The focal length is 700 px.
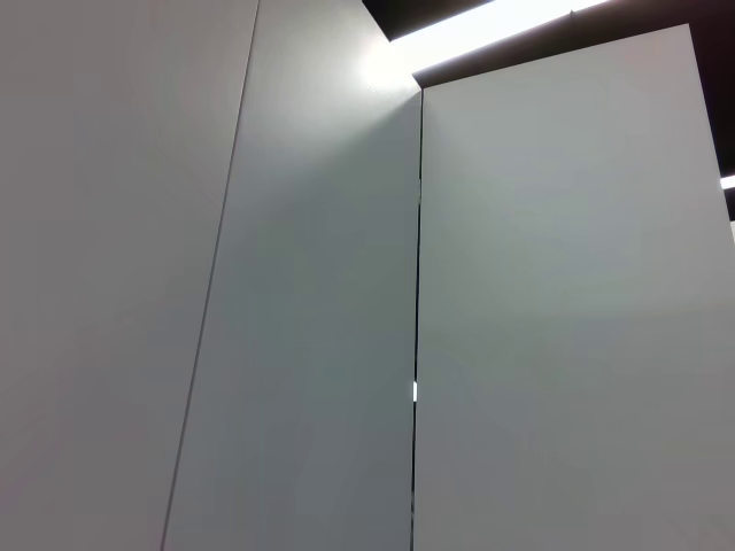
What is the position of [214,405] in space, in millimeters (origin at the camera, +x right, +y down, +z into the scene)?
(-119, 104, 571)

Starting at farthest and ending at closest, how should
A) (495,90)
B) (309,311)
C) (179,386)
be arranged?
(495,90) → (309,311) → (179,386)

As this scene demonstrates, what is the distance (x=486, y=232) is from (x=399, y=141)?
0.605 ft

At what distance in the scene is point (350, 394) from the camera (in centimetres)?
78.0

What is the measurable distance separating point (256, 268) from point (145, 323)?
15.3cm

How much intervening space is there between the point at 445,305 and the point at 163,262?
0.519 m

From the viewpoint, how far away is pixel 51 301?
448 millimetres

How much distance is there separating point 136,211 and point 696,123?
2.375ft

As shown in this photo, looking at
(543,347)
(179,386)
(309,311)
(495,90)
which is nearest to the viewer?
(179,386)

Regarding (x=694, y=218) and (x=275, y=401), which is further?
(x=694, y=218)

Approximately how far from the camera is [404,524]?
33.34 inches

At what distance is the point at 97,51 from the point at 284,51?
10.81 inches

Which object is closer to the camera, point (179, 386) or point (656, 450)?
point (179, 386)

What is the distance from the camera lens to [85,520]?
449 mm

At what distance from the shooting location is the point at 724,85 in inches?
109.38

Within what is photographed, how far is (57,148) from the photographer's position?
0.467 m

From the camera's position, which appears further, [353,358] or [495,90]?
[495,90]

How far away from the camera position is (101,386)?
475 mm

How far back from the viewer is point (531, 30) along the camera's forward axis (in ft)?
8.893

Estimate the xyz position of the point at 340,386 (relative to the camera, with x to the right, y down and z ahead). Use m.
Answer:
(-0.021, 0.118, 0.761)

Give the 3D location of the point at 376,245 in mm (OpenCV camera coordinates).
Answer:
(21, -43, 901)

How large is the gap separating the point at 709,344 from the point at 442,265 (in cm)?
36.0

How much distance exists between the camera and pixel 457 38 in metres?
2.789
